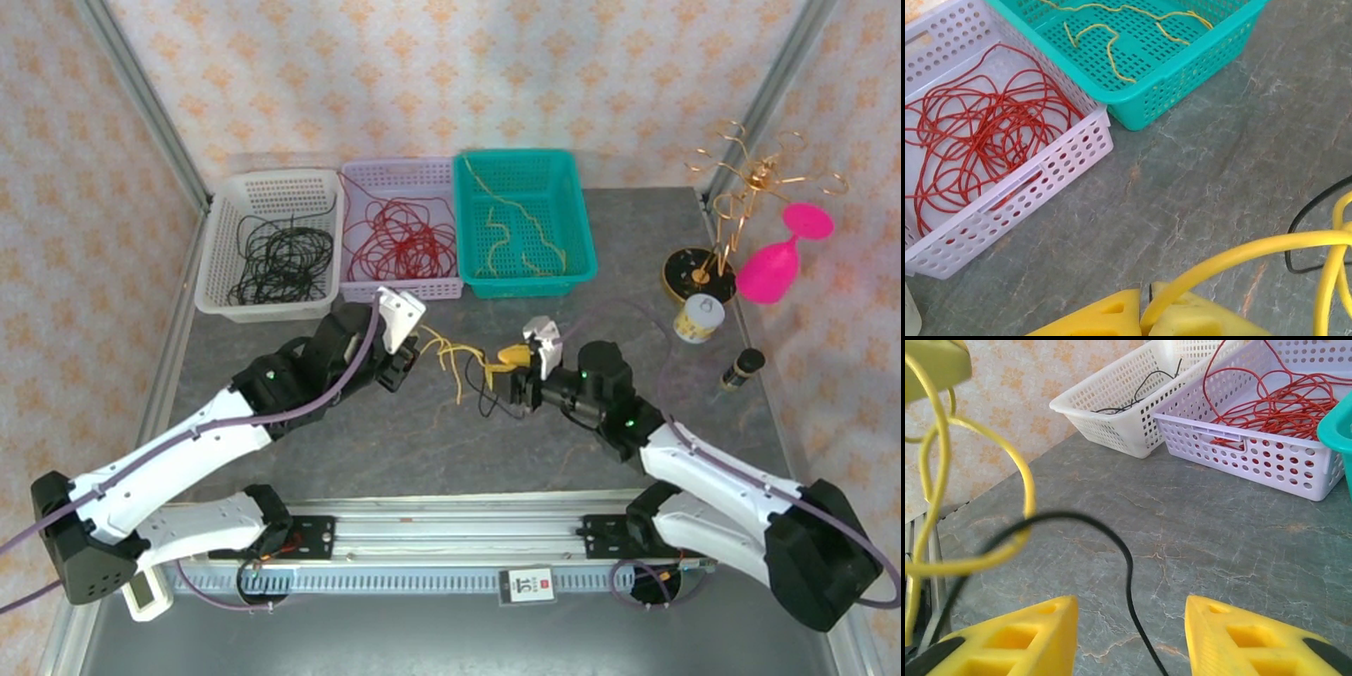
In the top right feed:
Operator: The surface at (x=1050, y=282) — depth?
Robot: 0.351 meters
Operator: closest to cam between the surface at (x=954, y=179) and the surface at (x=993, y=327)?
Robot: the surface at (x=993, y=327)
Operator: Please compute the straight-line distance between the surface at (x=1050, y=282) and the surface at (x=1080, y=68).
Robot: 0.296 meters
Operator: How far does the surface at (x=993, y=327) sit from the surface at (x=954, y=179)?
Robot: 0.189 meters
